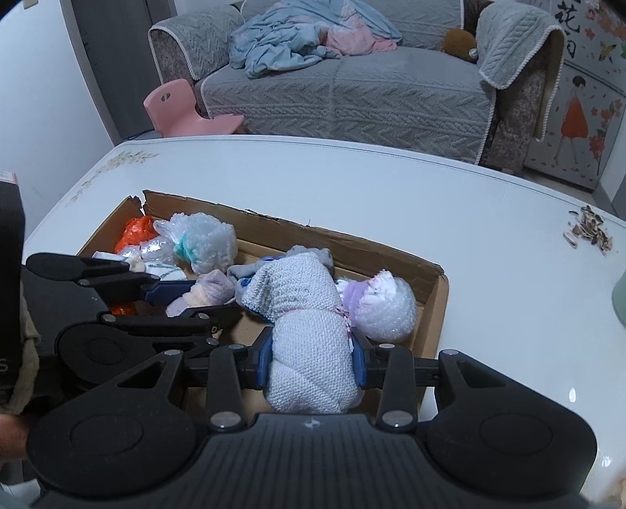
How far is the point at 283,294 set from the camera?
0.14m

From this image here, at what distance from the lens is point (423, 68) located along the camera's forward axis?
31.05 inches

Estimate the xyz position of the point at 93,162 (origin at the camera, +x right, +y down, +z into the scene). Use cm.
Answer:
(-109.8, -53.6, 109.1)

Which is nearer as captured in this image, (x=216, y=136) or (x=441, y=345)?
(x=441, y=345)

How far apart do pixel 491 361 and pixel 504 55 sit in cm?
91.4

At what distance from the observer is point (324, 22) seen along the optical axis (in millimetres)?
903

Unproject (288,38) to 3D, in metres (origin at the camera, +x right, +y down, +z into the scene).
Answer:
(-0.085, -0.895, 0.867)

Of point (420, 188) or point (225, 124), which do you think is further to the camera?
point (225, 124)

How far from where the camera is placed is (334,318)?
12.7 centimetres

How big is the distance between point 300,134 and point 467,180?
2.941ft

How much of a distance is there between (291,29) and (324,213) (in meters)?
1.08

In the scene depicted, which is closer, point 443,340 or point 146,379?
point 146,379

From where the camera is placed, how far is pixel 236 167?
35.9 centimetres

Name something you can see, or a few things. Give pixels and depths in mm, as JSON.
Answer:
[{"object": "white desk", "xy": [489, 251], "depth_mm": 232}]

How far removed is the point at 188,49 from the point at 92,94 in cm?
56.7

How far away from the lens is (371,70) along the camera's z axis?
820 millimetres

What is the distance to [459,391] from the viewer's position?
0.06m

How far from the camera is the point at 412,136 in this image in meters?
0.90
